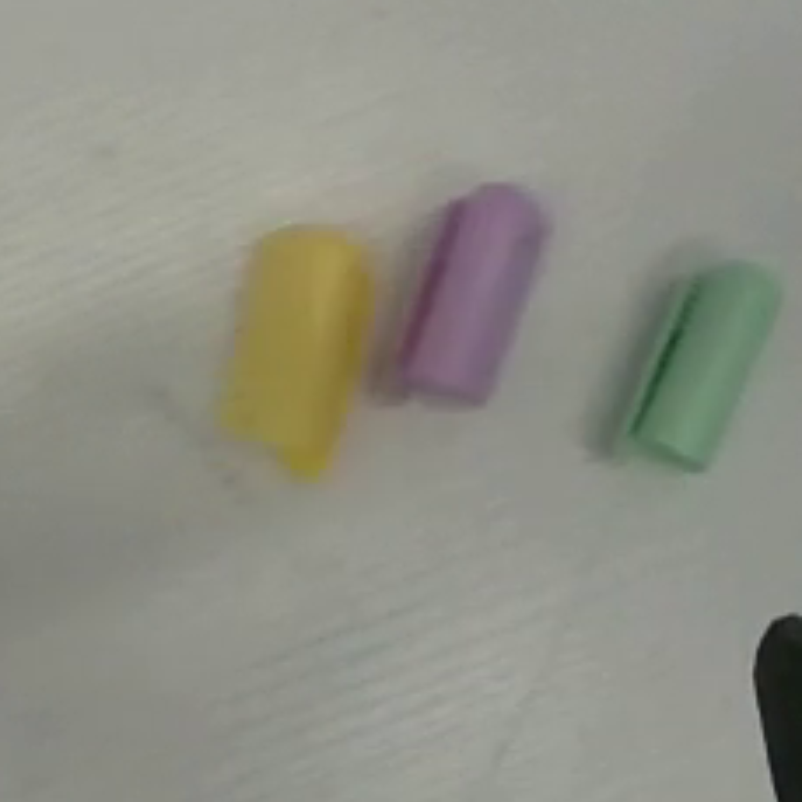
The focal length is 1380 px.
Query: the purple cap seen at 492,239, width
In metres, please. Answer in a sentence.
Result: A grasp on the purple cap seen at 492,239 requires a jaw opening of about 0.019 metres.
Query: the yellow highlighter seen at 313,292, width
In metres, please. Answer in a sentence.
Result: Side to side, the width of the yellow highlighter seen at 313,292 is about 0.022 metres.
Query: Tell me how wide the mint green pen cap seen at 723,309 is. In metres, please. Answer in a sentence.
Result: The estimated width of the mint green pen cap seen at 723,309 is 0.020 metres.
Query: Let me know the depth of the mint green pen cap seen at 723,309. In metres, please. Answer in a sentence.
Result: The camera sees the mint green pen cap seen at 723,309 at a depth of 0.262 metres.
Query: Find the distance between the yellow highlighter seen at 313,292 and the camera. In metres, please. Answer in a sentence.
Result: The depth at the yellow highlighter seen at 313,292 is 0.244 metres.
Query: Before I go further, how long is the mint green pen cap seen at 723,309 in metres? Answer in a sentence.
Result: In real life, the mint green pen cap seen at 723,309 is about 0.041 metres long.
